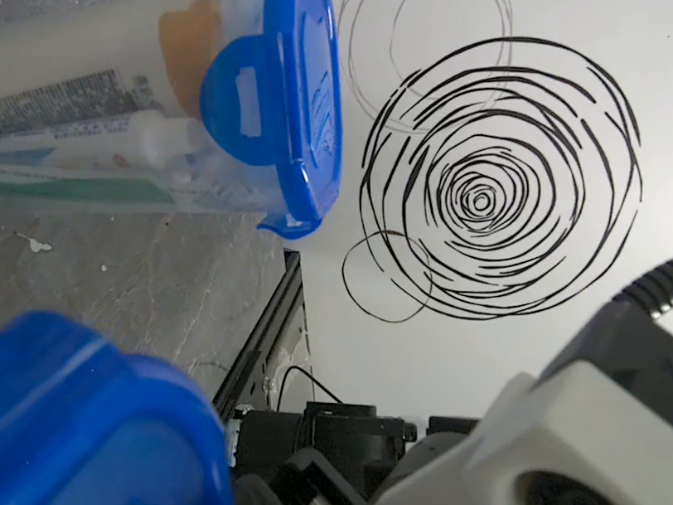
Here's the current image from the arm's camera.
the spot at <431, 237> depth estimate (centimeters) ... 71
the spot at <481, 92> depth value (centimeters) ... 64
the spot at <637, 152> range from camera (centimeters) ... 64
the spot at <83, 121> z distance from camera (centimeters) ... 17
